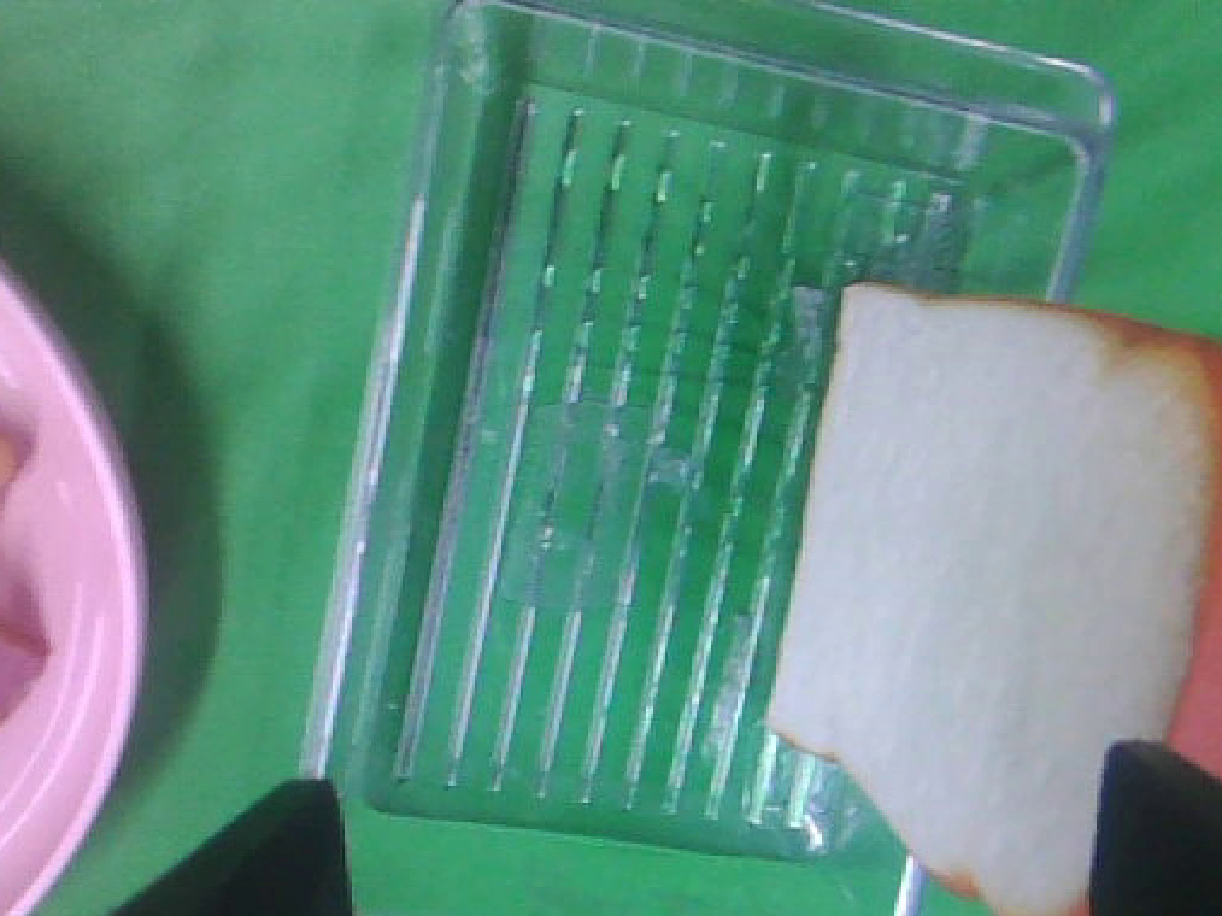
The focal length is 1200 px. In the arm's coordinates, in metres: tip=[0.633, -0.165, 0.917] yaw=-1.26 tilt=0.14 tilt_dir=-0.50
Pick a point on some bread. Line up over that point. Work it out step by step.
Bread: pixel (1054, 560)
Going straight down, the gripper lands at: (608, 471)
Offset right in the image ~ 0.067 m
Offset up in the image ~ 0.008 m (as if seen from straight overhead; perspective puts the point's pixel below the landing spot)
Image right, in the arm's axes = (cos(yaw), sin(yaw)) = (cos(-1.26), sin(-1.26)) = (0.306, -0.952)
Image up, in the arm's axes = (-sin(yaw), cos(yaw)) = (0.952, 0.306)
Move = offset right * image right + offset up * image up = 0.067 * (0.306, -0.952) + 0.008 * (0.952, 0.306) = (0.028, -0.061) m
New position = tip + move = (0.633, -0.165) + (0.028, -0.061) = (0.661, -0.226) m
Length of the move = sqrt(0.028**2 + (-0.061)**2) = 0.067 m
Lined up before the move (within 0.02 m)? 0.067 >= 0.02, so no
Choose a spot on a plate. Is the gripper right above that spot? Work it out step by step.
Plate: pixel (54, 567)
Going straight down, the gripper lands at: (608, 471)
Offset right in the image ~ -0.123 m
Offset up in the image ~ -0.018 m
Image right, in the arm's axes = (cos(yaw), sin(yaw)) = (cos(-1.26), sin(-1.26)) = (0.306, -0.952)
Image up, in the arm's axes = (-sin(yaw), cos(yaw)) = (0.952, 0.306)
Move = offset right * image right + offset up * image up = -0.123 * (0.306, -0.952) + (-0.018) * (0.952, 0.306) = (-0.055, 0.112) m
New position = tip + move = (0.633, -0.165) + (-0.055, 0.112) = (0.578, -0.053) m
Length of the move = sqrt((-0.055)**2 + 0.112**2) = 0.125 m
Lined up (within 0.02 m)? 0.125 >= 0.02, so no
